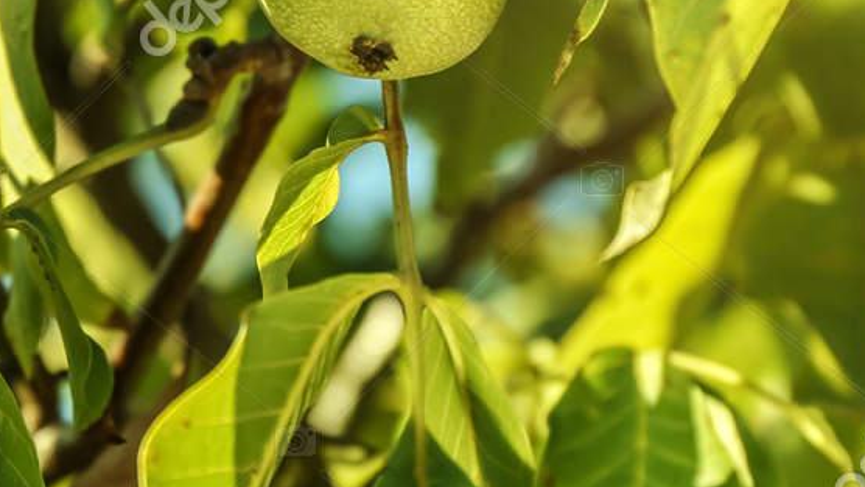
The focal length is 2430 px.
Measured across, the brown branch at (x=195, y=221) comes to 8 millimeters.
